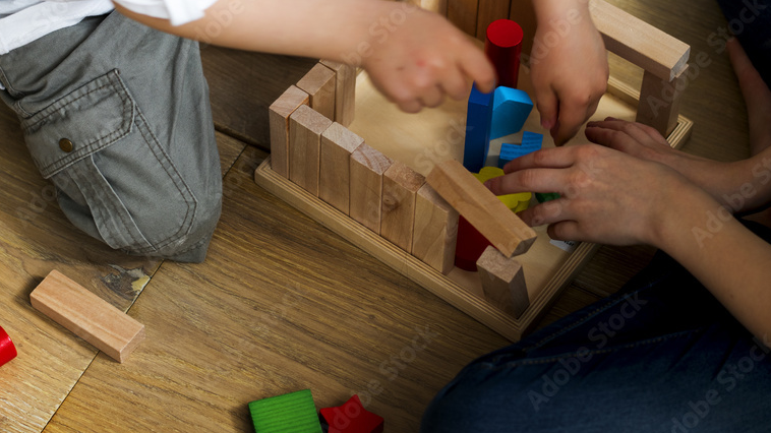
Query: the depth at the blue block at x=477, y=129?
Result: 94.1 centimetres.
Query: Give me the depth of the wooden plank block at x=87, y=316.
Result: 92.0 centimetres.
Query: Let me check the distance from the green block at x=287, y=426 to the wooden plank block at x=87, y=316.
Result: 14.9 centimetres.
Query: the depth at the green block at x=287, y=426?
Result: 88.2 centimetres.
Query: Range to the red star block at x=351, y=428?
Result: 87.9 centimetres.
Query: the depth at the surface at x=574, y=285?
Result: 95.1 centimetres.
Query: So how far away from us is the surface at x=542, y=394 in this picture?
Result: 81.6 centimetres.
